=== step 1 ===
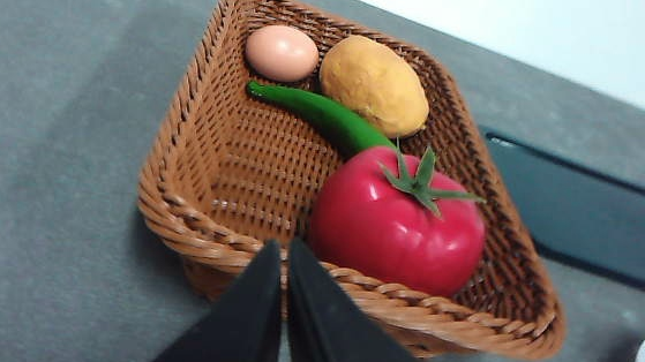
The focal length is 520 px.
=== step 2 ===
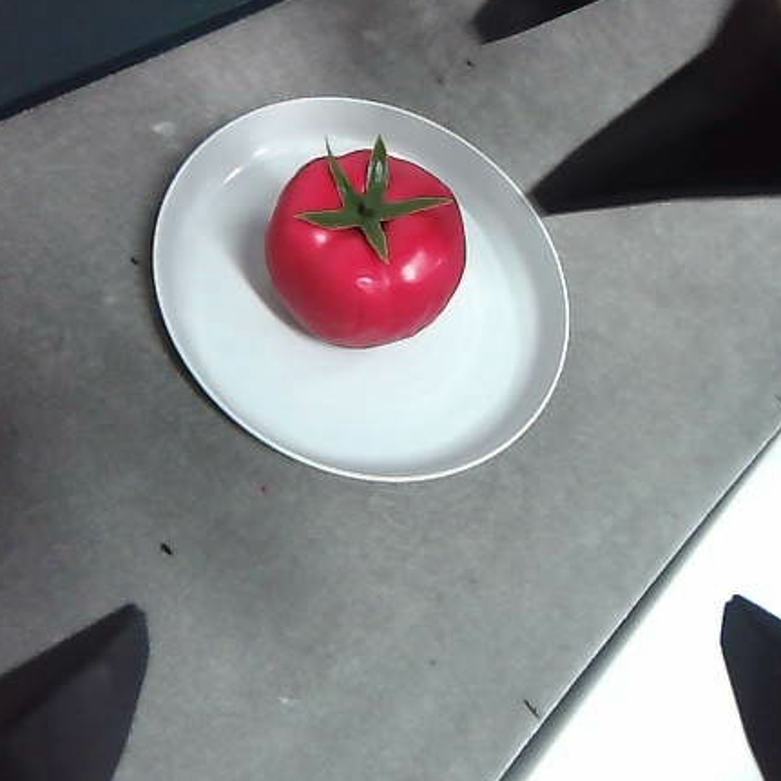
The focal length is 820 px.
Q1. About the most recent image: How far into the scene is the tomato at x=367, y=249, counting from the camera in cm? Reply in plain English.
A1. Roughly 30.7 centimeters from the viewpoint.

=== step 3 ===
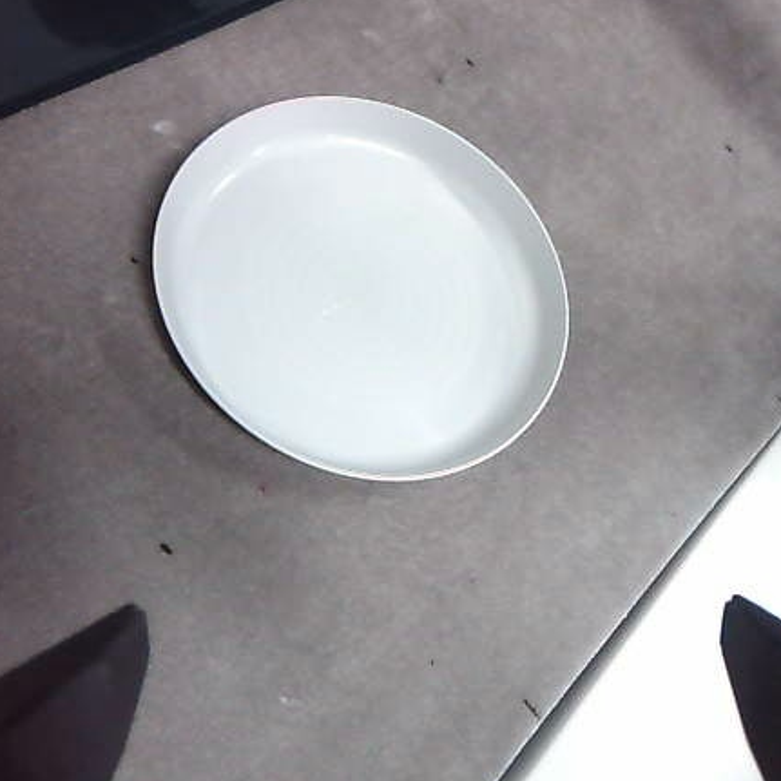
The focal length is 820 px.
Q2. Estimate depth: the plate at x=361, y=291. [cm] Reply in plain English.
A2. The plate at x=361, y=291 sits about 37.1 centimeters away.

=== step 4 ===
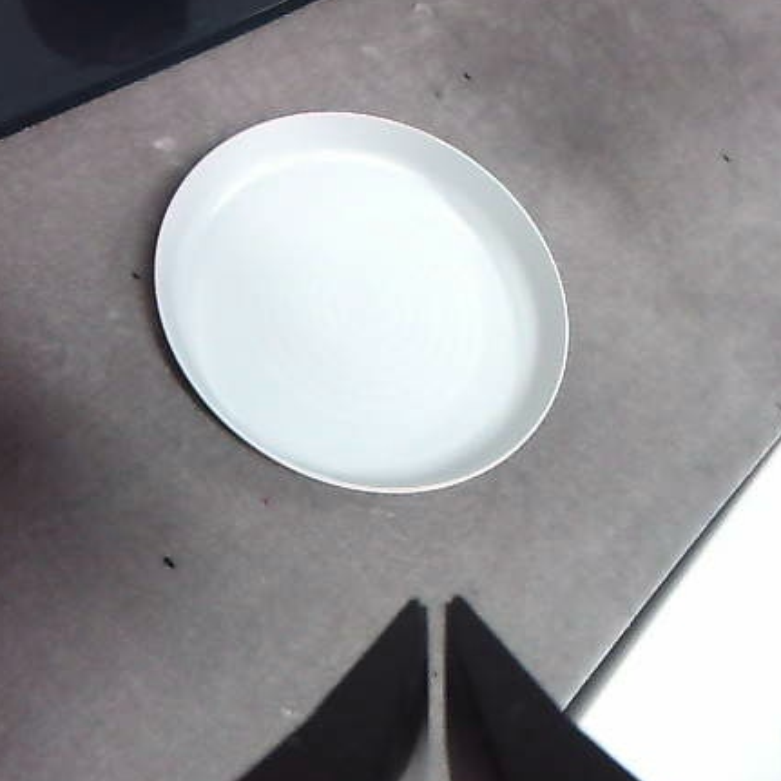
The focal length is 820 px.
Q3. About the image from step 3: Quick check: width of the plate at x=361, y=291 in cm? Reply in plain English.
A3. Maybe 18.8 centimeters.

